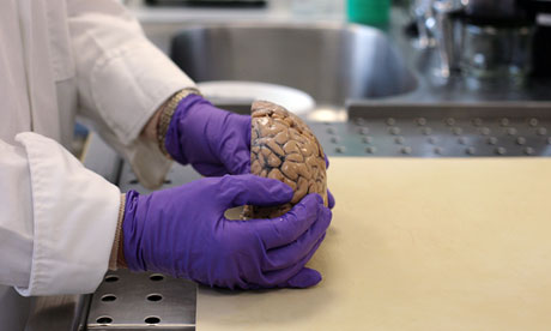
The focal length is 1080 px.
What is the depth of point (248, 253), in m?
0.958
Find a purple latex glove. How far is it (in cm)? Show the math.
Position in the image: (223, 240)
Endpoints: (122, 228), (321, 240)
Apparent size = √((321 - 122)² + (240 - 228)²) = 199 px
Real size ≈ 18.0 cm
Distance = focal length × real size / apparent size = 1080 × 18.0 / 199 = 97.7 cm
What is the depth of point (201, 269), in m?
0.967
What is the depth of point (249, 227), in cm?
96.2
